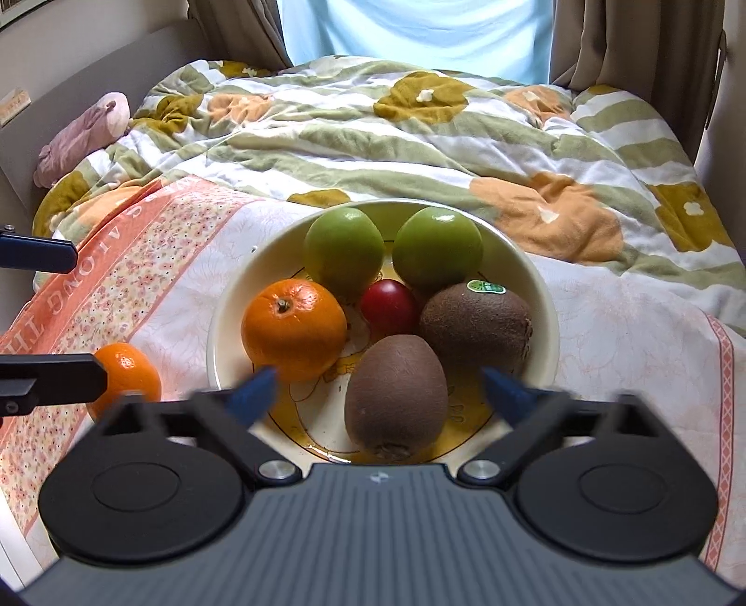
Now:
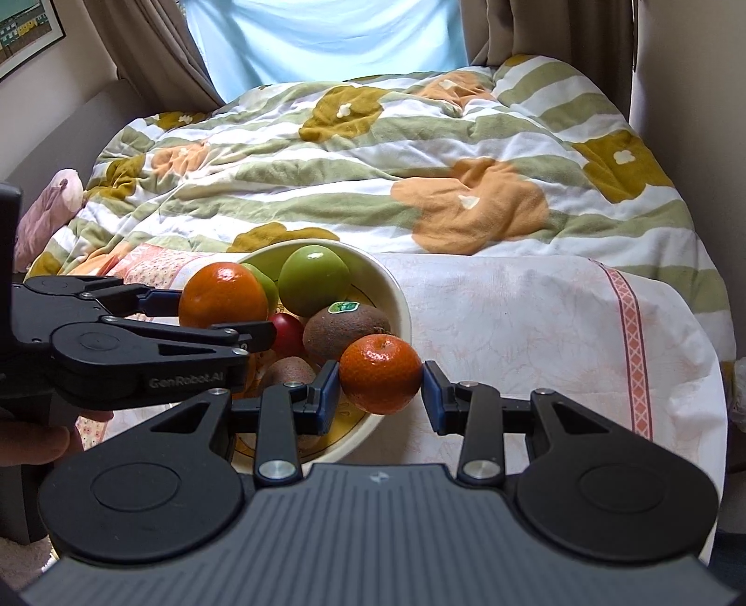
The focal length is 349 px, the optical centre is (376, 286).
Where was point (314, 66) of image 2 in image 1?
[392, 49]
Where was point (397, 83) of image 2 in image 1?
[479, 83]
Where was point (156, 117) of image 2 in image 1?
[220, 63]
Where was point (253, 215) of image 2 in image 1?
[312, 178]
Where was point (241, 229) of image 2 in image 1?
[297, 189]
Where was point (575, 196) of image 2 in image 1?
[647, 236]
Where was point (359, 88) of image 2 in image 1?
[444, 77]
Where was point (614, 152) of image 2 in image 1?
[685, 202]
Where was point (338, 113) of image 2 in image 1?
[418, 97]
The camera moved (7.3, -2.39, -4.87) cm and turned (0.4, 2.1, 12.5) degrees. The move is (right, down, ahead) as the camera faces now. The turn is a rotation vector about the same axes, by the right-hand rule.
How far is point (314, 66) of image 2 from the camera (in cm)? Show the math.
Same point in image 1: (392, 49)
Lens distortion: too large to triangulate
Depth ~ 124.9 cm
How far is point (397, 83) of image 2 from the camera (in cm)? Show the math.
Same point in image 1: (479, 83)
Lens distortion: too large to triangulate
Depth ~ 98.4 cm
